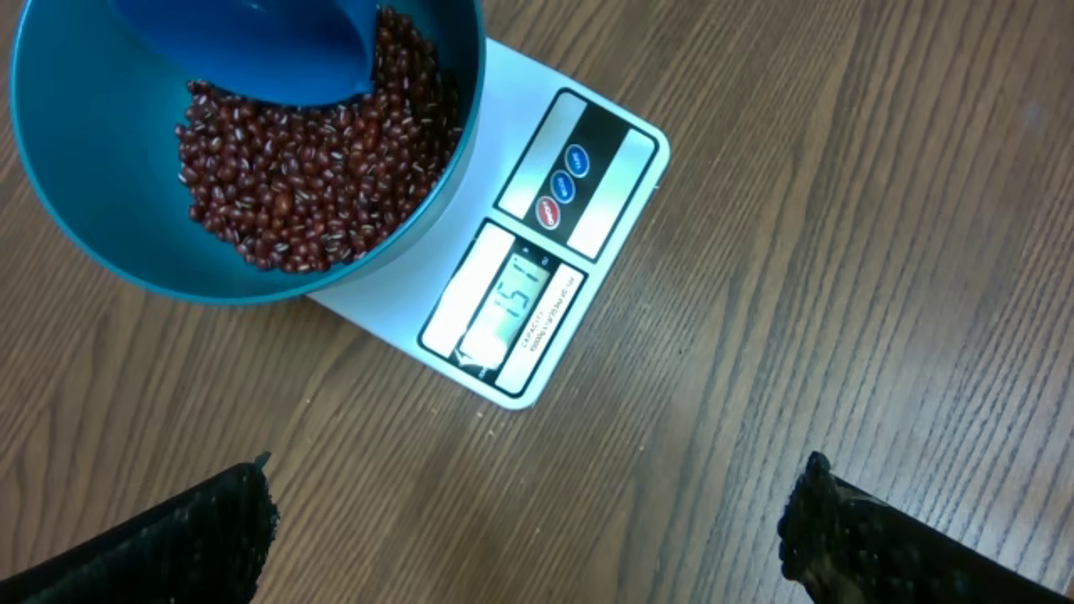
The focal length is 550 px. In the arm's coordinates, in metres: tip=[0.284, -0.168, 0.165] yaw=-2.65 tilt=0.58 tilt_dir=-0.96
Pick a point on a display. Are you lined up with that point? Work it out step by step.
Display: pixel (521, 284)
Spot straight below the gripper: (564, 415)
Error right in the picture ≈ -0.021 m
Error up in the picture ≈ 0.061 m
Picture right, in the arm's axes = (cos(yaw), sin(yaw)) = (cos(-2.65), sin(-2.65)) = (-0.882, -0.472)
Picture up, in the arm's axes = (-sin(yaw), cos(yaw)) = (0.472, -0.882)
Move = error right · picture right + error up · picture up = -0.021 · (-0.882, -0.472) + 0.061 · (0.472, -0.882) = (0.047, -0.044) m
Target = tip + move = (0.284, -0.168) + (0.047, -0.044) = (0.331, -0.212) m
Length of the move = √(0.047² + (-0.044)²) = 0.064 m
Lined up (within 0.02 m)? 0.064 ≥ 0.02, so no
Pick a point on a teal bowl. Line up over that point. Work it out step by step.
Teal bowl: pixel (98, 93)
Spot straight below the gripper: (564, 415)
Error right in the picture ≈ -0.180 m
Error up in the picture ≈ 0.127 m
Picture right, in the arm's axes = (cos(yaw), sin(yaw)) = (cos(-2.65), sin(-2.65)) = (-0.882, -0.472)
Picture up, in the arm's axes = (-sin(yaw), cos(yaw)) = (0.472, -0.882)
Move = error right · picture right + error up · picture up = -0.180 · (-0.882, -0.472) + 0.127 · (0.472, -0.882) = (0.219, -0.027) m
Target = tip + move = (0.284, -0.168) + (0.219, -0.027) = (0.503, -0.195) m
Length of the move = √(0.219² + (-0.027)²) = 0.221 m
Lined up already (within 0.02 m)? 0.221 ≥ 0.02, so no
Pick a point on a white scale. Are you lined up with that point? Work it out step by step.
White scale: pixel (479, 301)
Spot straight below the gripper: (564, 415)
Error right in the picture ≈ -0.040 m
Error up in the picture ≈ 0.053 m
Picture right, in the arm's axes = (cos(yaw), sin(yaw)) = (cos(-2.65), sin(-2.65)) = (-0.882, -0.472)
Picture up, in the arm's axes = (-sin(yaw), cos(yaw)) = (0.472, -0.882)
Move = error right · picture right + error up · picture up = -0.040 · (-0.882, -0.472) + 0.053 · (0.472, -0.882) = (0.060, -0.028) m
Target = tip + move = (0.284, -0.168) + (0.060, -0.028) = (0.344, -0.196) m
Length of the move = √(0.060² + (-0.028)²) = 0.066 m
Lined up (within 0.02 m)? 0.066 ≥ 0.02, so no
